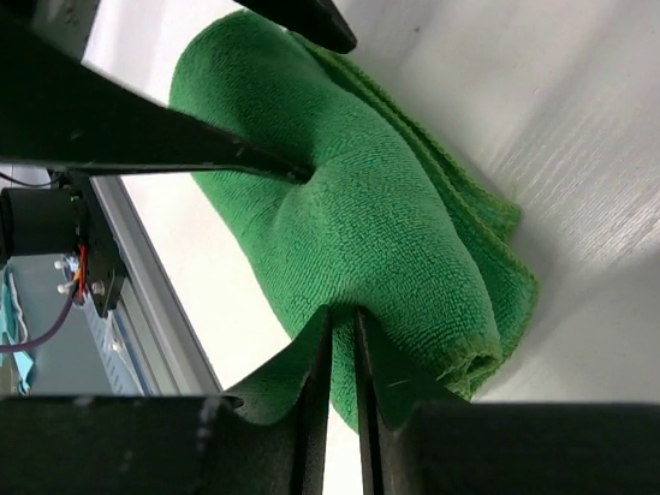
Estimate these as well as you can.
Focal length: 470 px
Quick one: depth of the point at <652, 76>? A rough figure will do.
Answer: ~12 cm
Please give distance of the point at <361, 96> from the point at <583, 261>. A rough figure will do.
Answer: ~10 cm
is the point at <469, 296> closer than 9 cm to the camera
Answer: no
